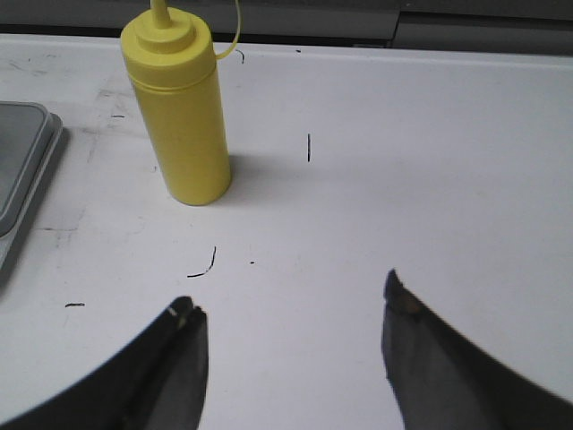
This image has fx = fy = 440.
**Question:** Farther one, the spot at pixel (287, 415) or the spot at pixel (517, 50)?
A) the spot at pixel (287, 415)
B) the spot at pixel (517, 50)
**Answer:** B

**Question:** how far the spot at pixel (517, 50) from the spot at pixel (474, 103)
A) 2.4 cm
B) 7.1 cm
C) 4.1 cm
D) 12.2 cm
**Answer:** D

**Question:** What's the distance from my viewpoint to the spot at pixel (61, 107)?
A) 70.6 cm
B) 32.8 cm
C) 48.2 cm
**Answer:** C

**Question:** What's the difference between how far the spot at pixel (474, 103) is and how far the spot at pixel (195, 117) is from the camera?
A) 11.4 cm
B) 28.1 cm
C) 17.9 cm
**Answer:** C

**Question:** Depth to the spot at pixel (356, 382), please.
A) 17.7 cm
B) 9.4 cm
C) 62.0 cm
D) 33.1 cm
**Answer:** D

